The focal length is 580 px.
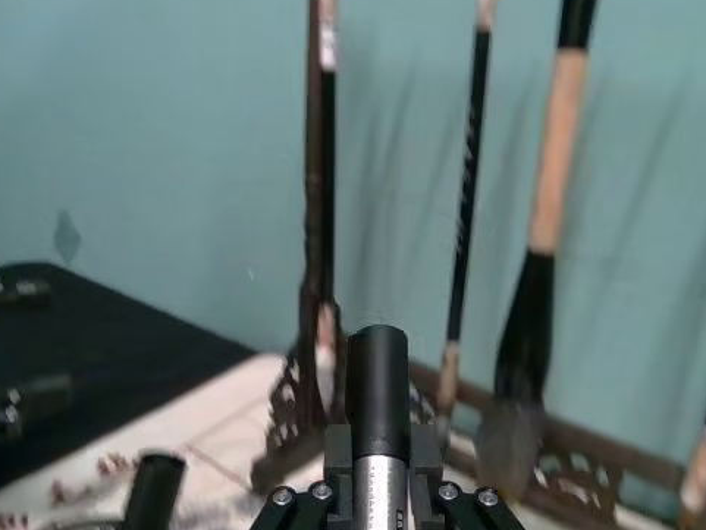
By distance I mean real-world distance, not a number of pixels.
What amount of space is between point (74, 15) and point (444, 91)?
416 mm

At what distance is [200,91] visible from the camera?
471 millimetres

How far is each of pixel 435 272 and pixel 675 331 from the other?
0.465 feet

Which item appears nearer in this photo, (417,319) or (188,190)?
(417,319)

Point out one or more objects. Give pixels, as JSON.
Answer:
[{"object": "water-based marker", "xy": [379, 394]}]

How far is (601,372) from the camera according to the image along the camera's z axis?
32.6cm

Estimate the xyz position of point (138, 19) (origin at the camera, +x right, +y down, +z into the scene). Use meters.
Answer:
(-0.184, -0.211, 0.493)

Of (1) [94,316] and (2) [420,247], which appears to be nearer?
(2) [420,247]

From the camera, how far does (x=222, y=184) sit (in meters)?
0.490

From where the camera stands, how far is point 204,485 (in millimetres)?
335

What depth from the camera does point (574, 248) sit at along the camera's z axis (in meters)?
0.311

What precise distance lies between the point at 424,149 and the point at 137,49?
306 millimetres

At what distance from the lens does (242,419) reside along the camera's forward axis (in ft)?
1.291

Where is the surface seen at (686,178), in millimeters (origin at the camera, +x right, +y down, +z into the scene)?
(158, -41, 269)

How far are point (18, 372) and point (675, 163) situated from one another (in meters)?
0.462

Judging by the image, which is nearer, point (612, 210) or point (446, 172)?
point (612, 210)

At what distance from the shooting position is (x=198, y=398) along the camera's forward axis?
1.358 ft

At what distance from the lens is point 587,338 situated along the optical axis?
32.4cm
